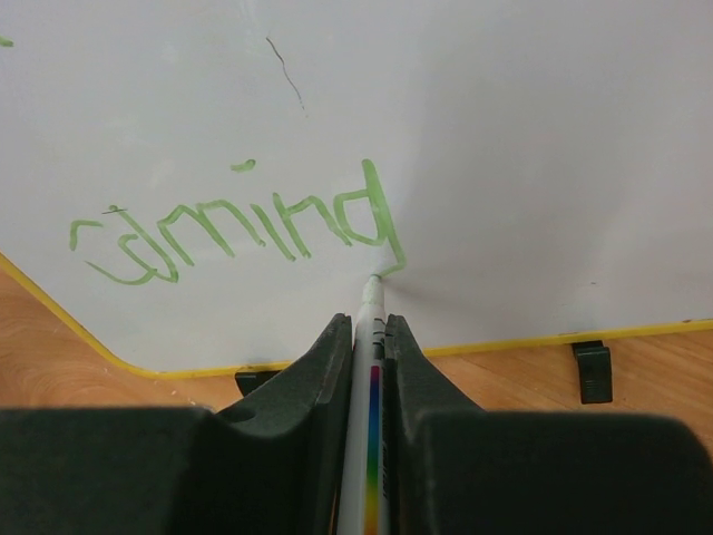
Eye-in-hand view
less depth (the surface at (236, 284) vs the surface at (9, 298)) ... The surface at (236, 284).
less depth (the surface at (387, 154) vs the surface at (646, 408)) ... The surface at (387, 154).
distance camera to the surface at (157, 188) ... 17.7 cm.
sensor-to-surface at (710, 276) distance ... 16.9 cm.
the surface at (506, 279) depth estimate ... 18.3 cm.
